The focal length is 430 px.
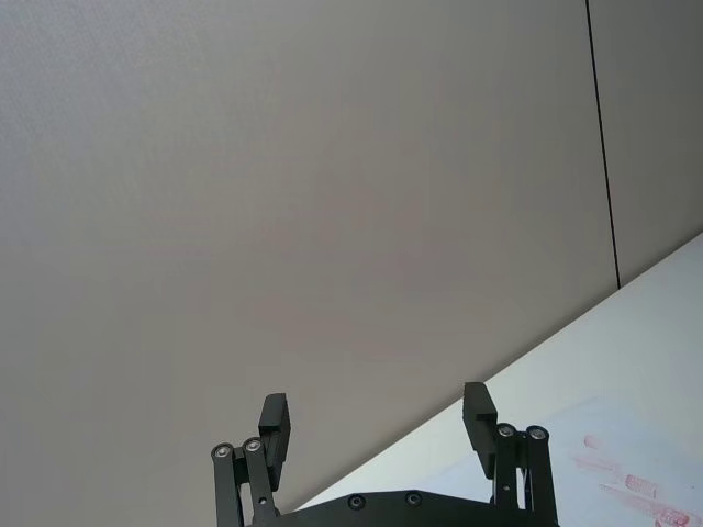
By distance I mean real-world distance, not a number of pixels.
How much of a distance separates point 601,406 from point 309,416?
254 millimetres

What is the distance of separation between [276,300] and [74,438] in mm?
155

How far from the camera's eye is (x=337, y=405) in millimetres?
369

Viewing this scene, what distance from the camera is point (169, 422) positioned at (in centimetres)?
30.0

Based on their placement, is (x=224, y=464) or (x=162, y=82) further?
(x=162, y=82)

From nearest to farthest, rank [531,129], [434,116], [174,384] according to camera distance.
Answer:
[174,384] < [434,116] < [531,129]

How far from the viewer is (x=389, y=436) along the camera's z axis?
401 millimetres

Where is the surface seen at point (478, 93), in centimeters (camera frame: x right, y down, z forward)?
(11.6, -15.2, 40.1)

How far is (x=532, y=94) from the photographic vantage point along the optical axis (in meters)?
0.437

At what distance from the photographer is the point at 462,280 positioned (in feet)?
1.388

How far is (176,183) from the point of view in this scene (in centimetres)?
28.2

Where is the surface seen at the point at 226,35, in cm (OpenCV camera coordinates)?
(-8.4, -14.7, 28.5)

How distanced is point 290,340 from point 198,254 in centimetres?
9.8

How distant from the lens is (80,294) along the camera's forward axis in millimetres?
263

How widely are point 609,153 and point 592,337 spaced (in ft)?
0.728

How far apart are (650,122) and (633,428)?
15.95 inches

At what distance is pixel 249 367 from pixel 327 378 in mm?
69

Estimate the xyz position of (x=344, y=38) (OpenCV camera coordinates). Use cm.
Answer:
(-0.7, -16.6, 32.7)

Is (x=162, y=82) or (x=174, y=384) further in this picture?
(x=174, y=384)

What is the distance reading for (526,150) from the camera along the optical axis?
17.45 inches

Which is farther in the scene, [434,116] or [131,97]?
[434,116]

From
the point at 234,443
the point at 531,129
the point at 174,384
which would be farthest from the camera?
the point at 531,129

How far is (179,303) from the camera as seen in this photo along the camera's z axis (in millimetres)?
293
